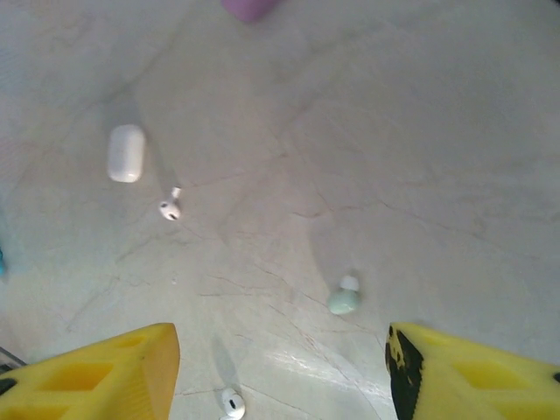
> To get the stemmed white earbud at 170,208 sliding toward the mint earbud at 345,297, which side of it do I hit, left or right, camera view?
left
> Compared with the stemmed white earbud at 170,208, which side edge of the frame is the mint earbud at 345,297 closer to, right or left?
right
